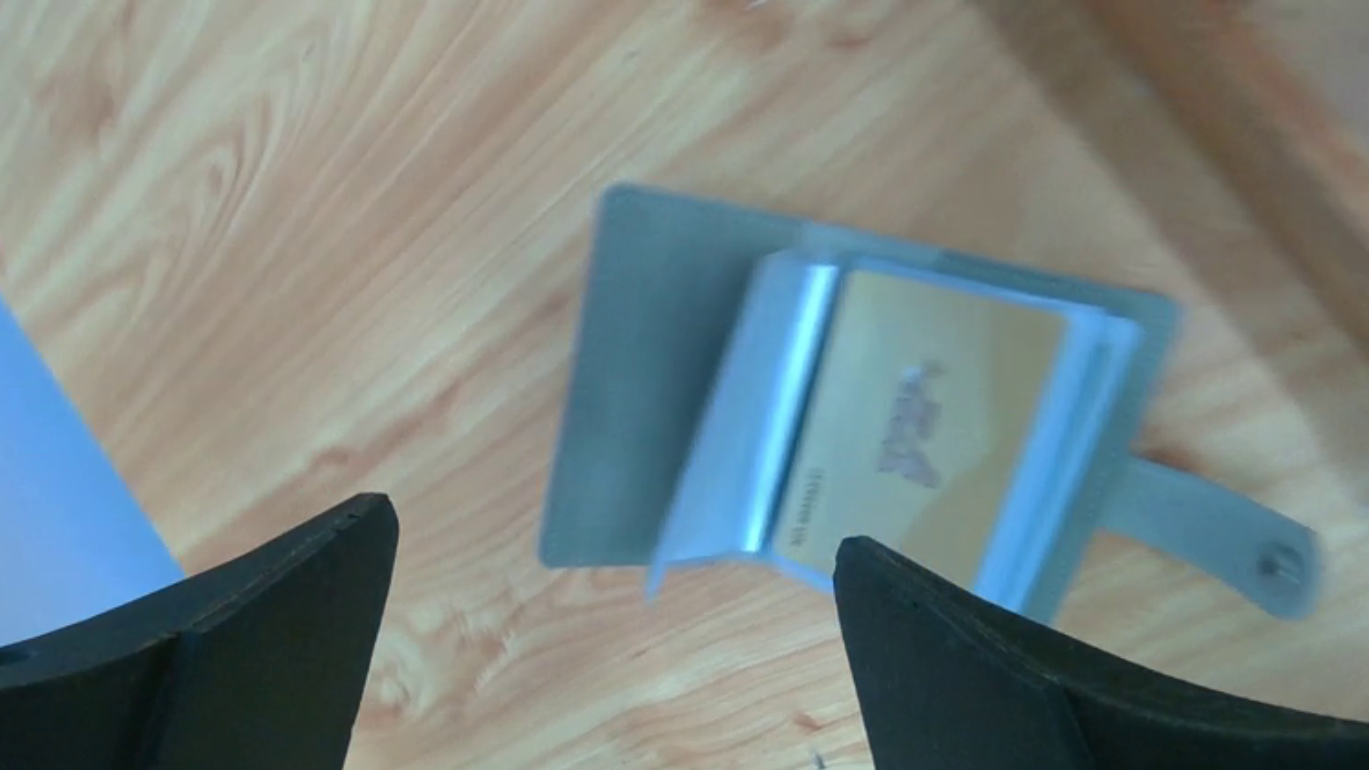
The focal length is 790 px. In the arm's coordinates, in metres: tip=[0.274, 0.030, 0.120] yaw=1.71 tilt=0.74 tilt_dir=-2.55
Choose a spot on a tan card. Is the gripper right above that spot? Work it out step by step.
Tan card: at (940, 355)
Going straight down, the gripper lands at: (719, 453)
Gap right in the picture ~ 0.056 m
Gap up in the picture ~ 0.031 m
Picture right, in the arm's axes = (cos(yaw), sin(yaw)) = (cos(1.71), sin(1.71)) = (-0.139, 0.990)
Picture up, in the arm's axes = (-sin(yaw), cos(yaw)) = (-0.990, -0.139)
Move = gap right * picture right + gap up * picture up = 0.056 * (-0.139, 0.990) + 0.031 * (-0.990, -0.139) = (-0.038, 0.051) m
New position = tip + move = (0.274, 0.030) + (-0.038, 0.051) = (0.236, 0.081) m
Length of the move = sqrt((-0.038)**2 + 0.051**2) = 0.064 m
Lined up (within 0.02 m)? 0.064 >= 0.02, so no
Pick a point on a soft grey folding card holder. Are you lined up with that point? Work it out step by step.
Soft grey folding card holder: at (682, 247)
Going straight down, the gripper lands at: (719, 453)
Gap right in the picture ~ -0.015 m
Gap up in the picture ~ 0.057 m
Picture right, in the arm's axes = (cos(yaw), sin(yaw)) = (cos(1.71), sin(1.71)) = (-0.139, 0.990)
Picture up, in the arm's axes = (-sin(yaw), cos(yaw)) = (-0.990, -0.139)
Move = gap right * picture right + gap up * picture up = -0.015 * (-0.139, 0.990) + 0.057 * (-0.990, -0.139) = (-0.054, -0.023) m
New position = tip + move = (0.274, 0.030) + (-0.054, -0.023) = (0.220, 0.007) m
Length of the move = sqrt((-0.054)**2 + (-0.023)**2) = 0.059 m
Lined up (within 0.02 m)? 0.059 >= 0.02, so no
